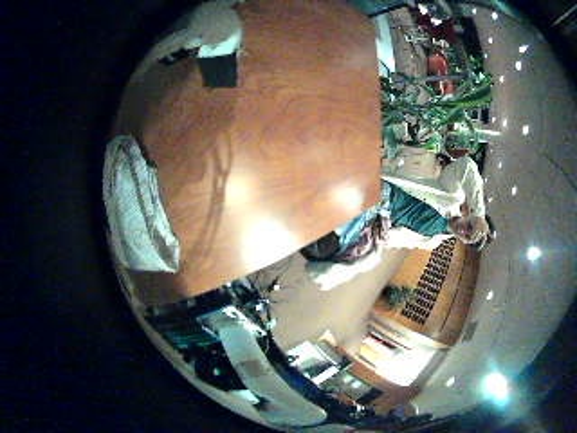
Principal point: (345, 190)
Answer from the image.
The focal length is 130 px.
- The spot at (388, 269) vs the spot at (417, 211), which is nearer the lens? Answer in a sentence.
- Looking at the spot at (388, 269) and the spot at (417, 211), the camera sits closer to the spot at (417, 211).
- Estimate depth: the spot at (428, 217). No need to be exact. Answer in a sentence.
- The camera is separated from the spot at (428, 217) by 729 mm.
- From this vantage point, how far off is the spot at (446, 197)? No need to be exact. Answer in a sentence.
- The distance between the lens and the spot at (446, 197) is 685 mm.
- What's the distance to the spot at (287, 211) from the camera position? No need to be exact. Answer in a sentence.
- The camera is separated from the spot at (287, 211) by 210 mm.
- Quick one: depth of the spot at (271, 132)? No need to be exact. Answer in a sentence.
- From the viewpoint of this photo, the spot at (271, 132) is 165 mm away.
